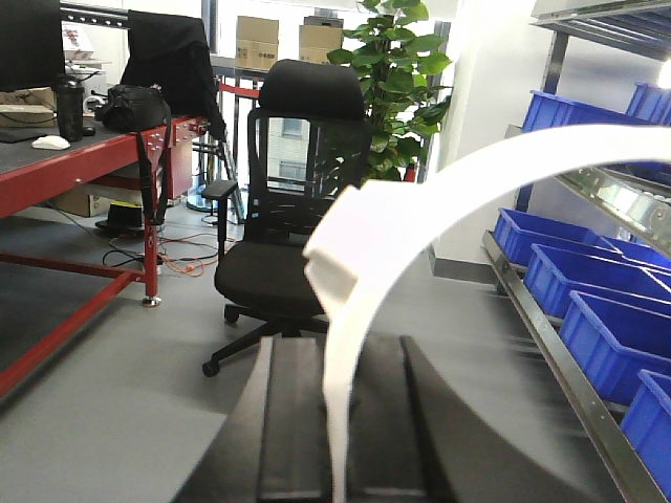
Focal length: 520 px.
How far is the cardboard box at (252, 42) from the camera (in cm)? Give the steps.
Physical size ~ 23.0 cm
Edge pixels: (237, 41), (278, 45)
Size in the image = sqrt((278 - 237)**2 + (45 - 41)**2) = 41 px
Distance = focal length * physical size / size in the image = 520 * 23.0 / 41 = 291.7 cm
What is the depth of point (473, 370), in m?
1.99
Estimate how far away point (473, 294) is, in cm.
258.9
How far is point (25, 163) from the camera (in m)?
1.42
